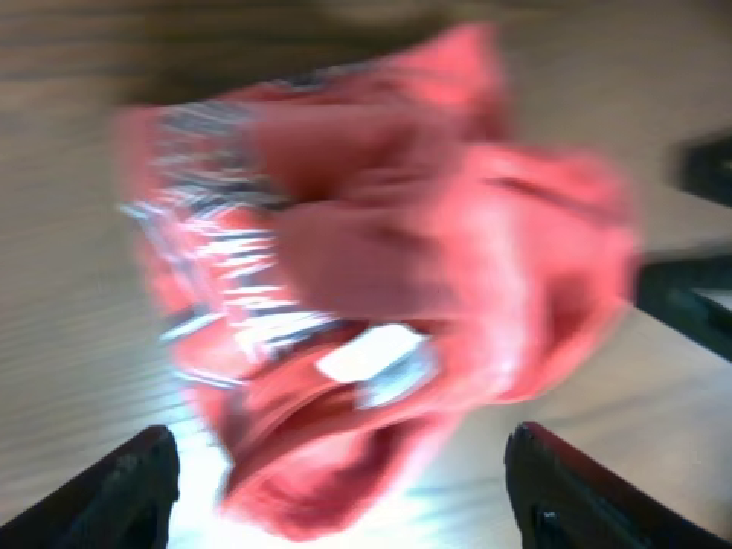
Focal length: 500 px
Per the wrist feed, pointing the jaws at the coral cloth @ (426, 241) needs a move up.
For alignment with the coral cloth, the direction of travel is right.
